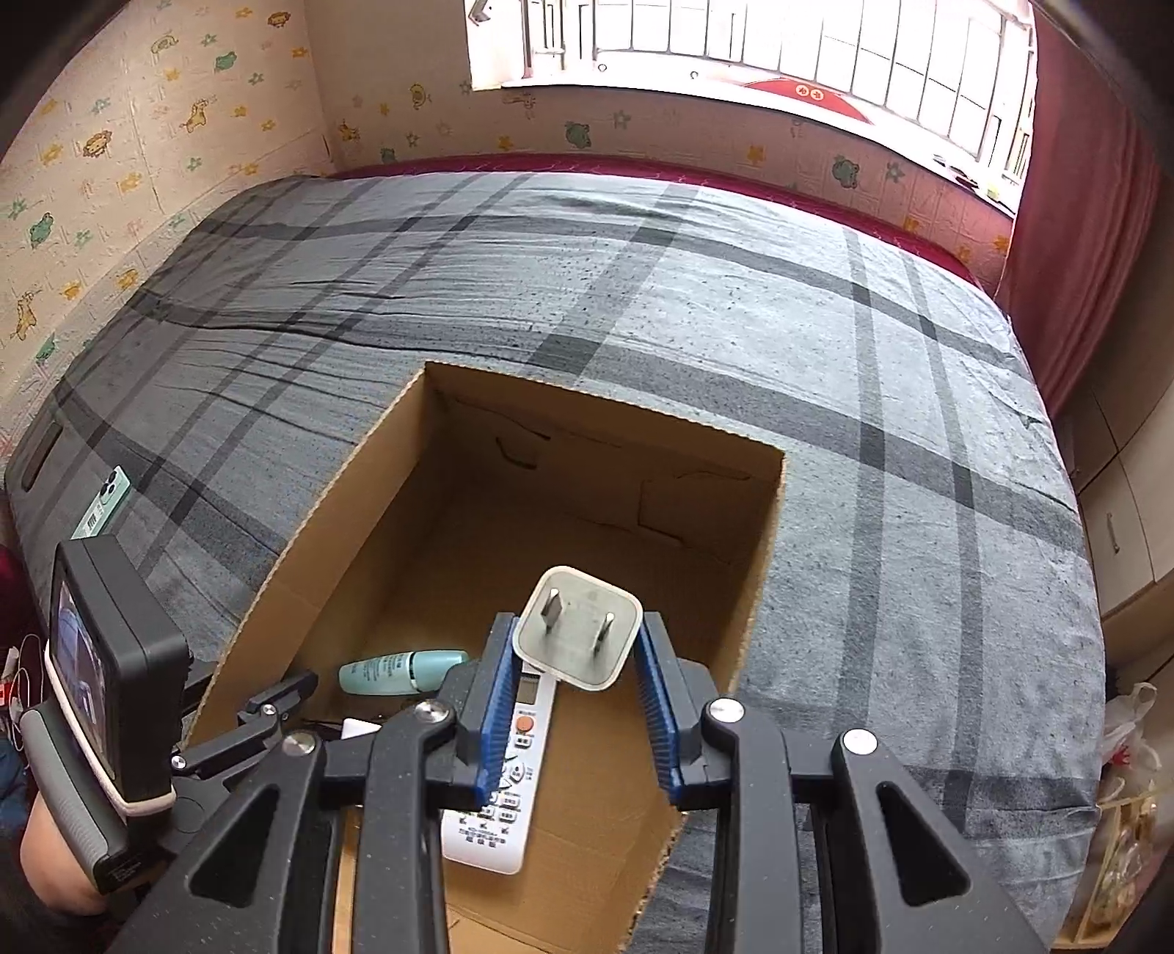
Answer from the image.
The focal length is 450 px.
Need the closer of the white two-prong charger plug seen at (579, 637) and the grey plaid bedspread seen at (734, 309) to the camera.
The white two-prong charger plug
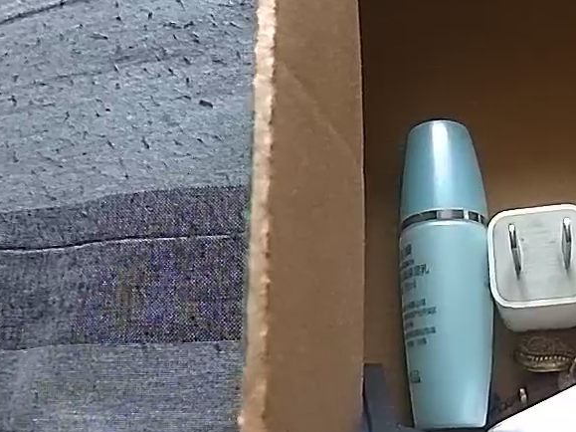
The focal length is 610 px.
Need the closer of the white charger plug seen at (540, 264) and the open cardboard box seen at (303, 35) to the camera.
The open cardboard box
